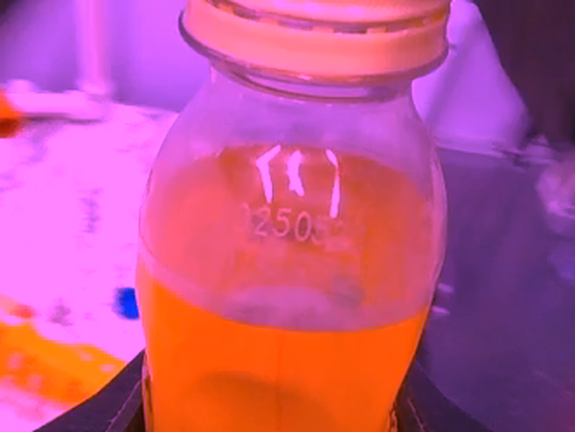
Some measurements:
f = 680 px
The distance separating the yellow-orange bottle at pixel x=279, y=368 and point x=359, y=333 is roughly 1 cm.
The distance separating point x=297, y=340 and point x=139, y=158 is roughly 74 cm.
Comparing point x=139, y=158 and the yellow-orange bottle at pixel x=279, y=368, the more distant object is point x=139, y=158.
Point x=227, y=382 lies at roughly 9 cm from the camera.
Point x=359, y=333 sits 8 cm from the camera.
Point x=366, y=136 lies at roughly 8 cm from the camera.
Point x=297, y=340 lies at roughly 8 cm from the camera.
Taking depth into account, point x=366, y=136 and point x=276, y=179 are 1 cm apart.
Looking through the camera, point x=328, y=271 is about 8 cm away.
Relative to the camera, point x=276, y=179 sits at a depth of 8 cm.
